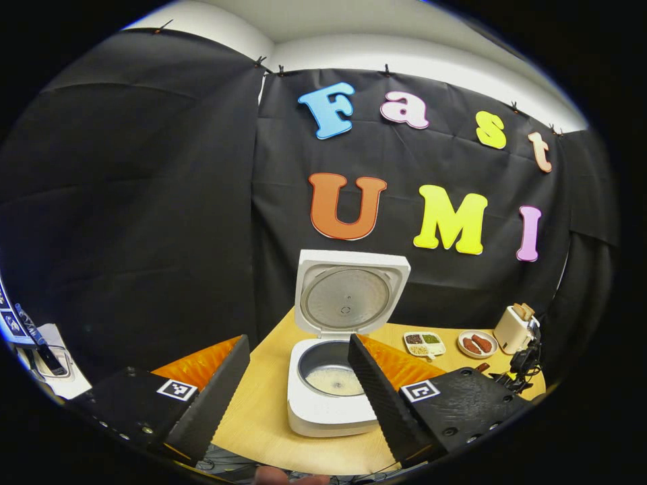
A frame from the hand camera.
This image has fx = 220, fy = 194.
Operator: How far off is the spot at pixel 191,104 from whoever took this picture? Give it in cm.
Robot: 50.0 cm.
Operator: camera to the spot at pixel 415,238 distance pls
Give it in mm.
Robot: 834 mm.
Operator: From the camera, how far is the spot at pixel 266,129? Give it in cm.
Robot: 84.5 cm.
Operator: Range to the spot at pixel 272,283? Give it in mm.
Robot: 951 mm.
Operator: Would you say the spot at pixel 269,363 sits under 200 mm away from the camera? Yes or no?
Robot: No.
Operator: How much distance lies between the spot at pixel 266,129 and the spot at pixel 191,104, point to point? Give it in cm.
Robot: 40.1 cm.
